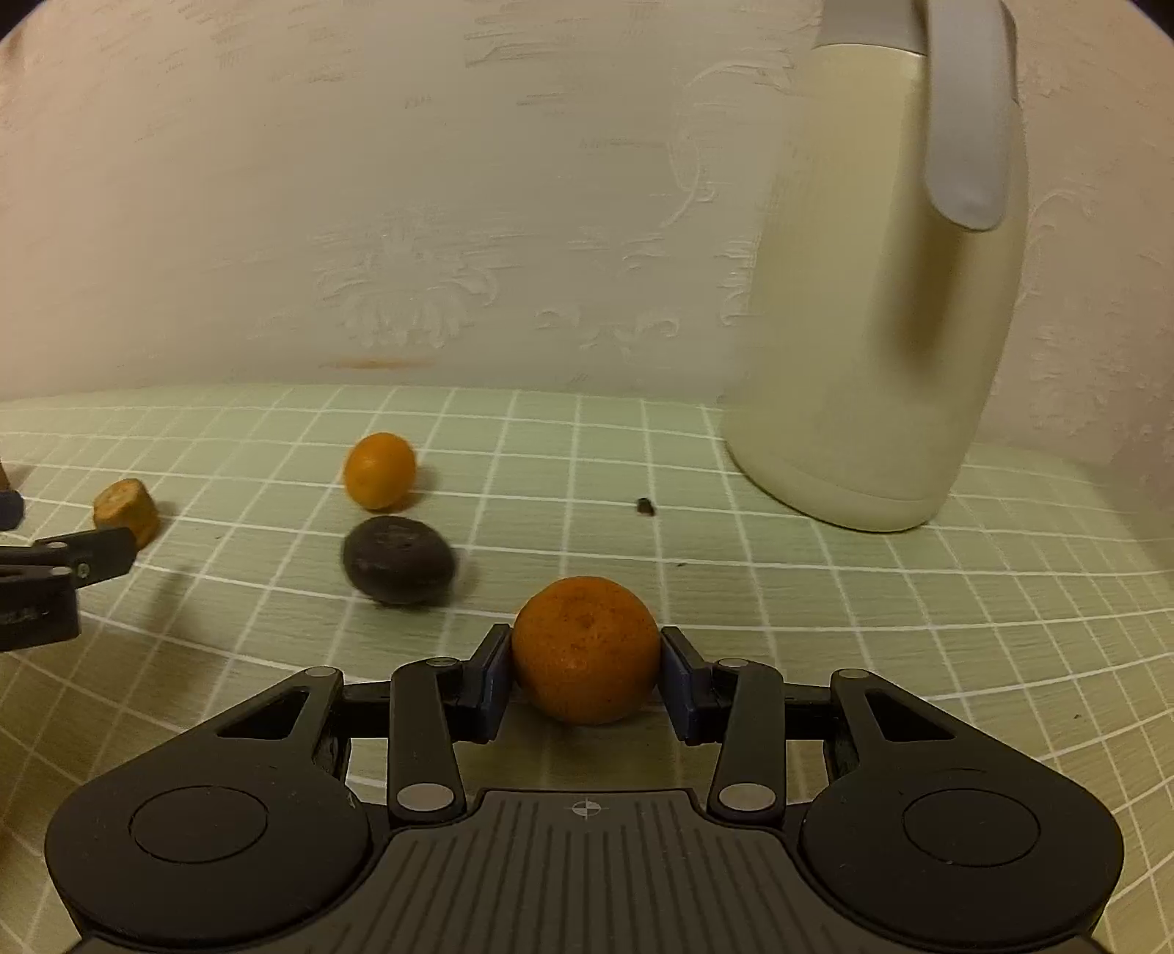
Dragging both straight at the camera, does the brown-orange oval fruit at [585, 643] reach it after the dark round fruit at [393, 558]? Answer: no
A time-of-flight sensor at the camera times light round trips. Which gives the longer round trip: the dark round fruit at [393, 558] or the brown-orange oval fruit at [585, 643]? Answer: the dark round fruit
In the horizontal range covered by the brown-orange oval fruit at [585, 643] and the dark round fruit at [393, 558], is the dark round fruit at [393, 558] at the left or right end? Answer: left
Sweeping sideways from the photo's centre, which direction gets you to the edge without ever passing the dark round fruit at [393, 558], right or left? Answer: right
